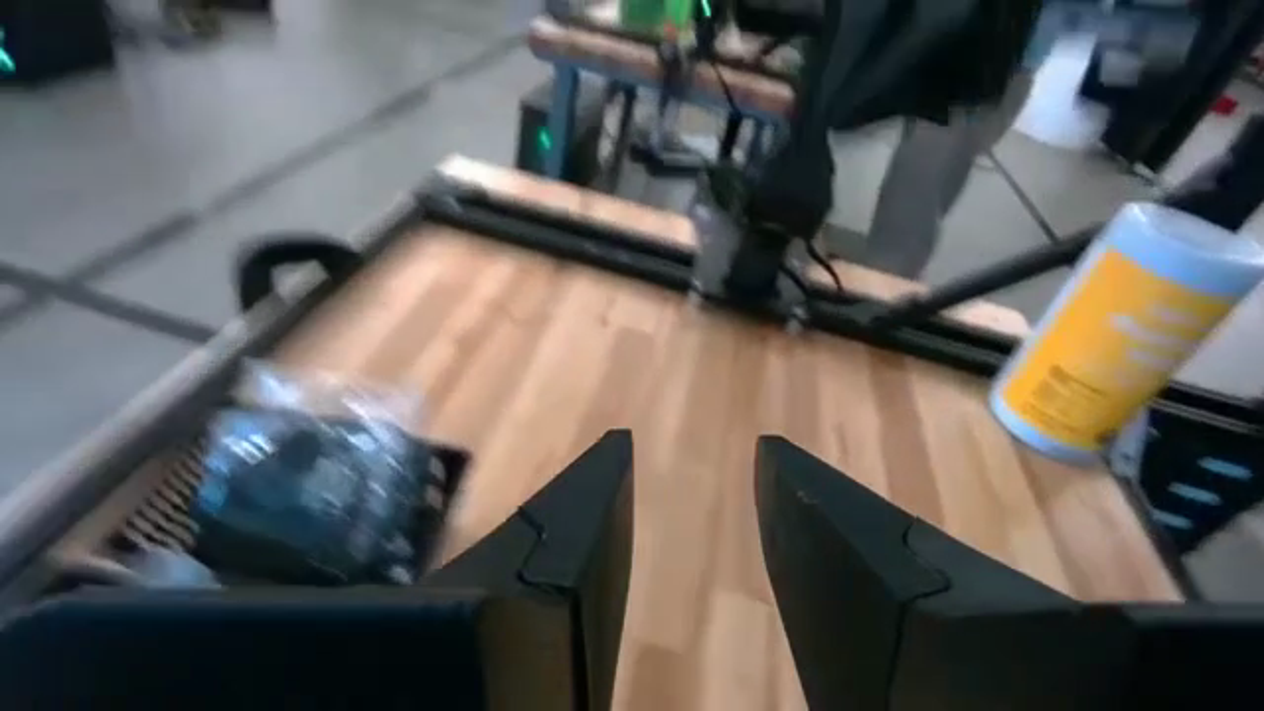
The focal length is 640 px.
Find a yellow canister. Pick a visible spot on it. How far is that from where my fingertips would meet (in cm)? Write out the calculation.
Where the fingertips would meet: pixel (695, 472), depth: about 11.0 cm
Yellow canister: pixel (1170, 269), depth: about 49.7 cm
Forward = object depth - fingertip depth = 49.7 - 11.0 = 38.7 cm
Right of the fingertips: about 41.0 cm
Down from the fingertips: about -9.1 cm
Distance = sqrt(forward^2 + right^2 + down^2) = sqrt(38.7^2 + 41.0^2 + (-9.1)^2) = 57.1 cm
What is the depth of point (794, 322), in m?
0.68
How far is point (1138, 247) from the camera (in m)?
0.51
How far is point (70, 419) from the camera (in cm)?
147.9
